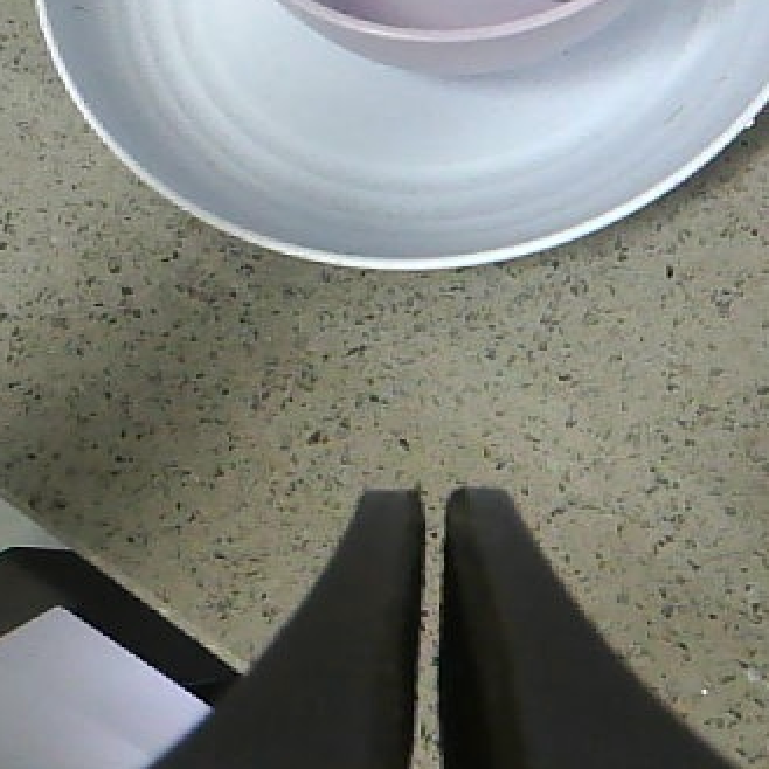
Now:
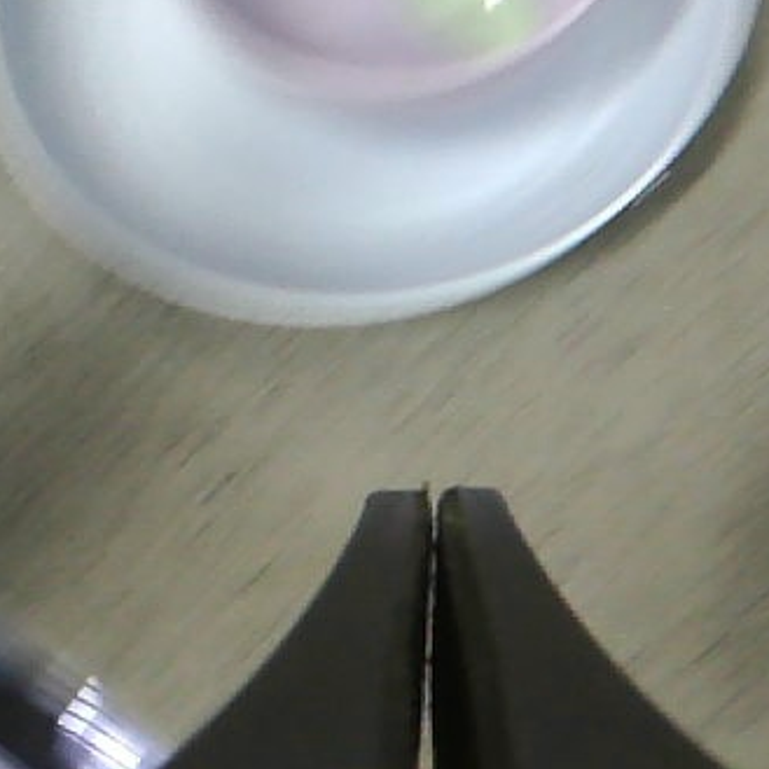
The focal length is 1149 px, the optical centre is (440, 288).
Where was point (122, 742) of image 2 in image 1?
hidden
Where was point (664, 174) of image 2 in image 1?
[760, 117]
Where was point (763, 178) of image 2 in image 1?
out of view
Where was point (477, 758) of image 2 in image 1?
on the gripper
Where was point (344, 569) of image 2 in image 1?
on the gripper
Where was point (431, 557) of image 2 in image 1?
on the gripper
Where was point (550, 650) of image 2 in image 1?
on the gripper
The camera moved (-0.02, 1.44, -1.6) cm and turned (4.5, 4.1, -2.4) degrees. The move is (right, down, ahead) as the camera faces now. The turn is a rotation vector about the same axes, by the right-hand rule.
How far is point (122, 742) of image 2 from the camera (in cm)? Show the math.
In image 1: hidden, so can't triangulate
Depth by eye ≈ 29.1 cm
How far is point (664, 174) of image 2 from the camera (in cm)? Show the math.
In image 1: (760, 117)
Lens distortion: small
With the camera's turn undone = (760, 117) rotated by (-4.5, -4.1, 2.4) degrees = (676, 222)
Disparity in y = 222 − 174 = 48 px
Pixels from centre = 222 − 288 = -66 px
Depth = (focal length × move down − pixels from centre × move ahead) / disparity = (1149 × 1.44 − (-66) × (-1.6)) / 48 = (1654.56 − 105.6) / 48 = 1548.96 / 48 = 32.3 cm
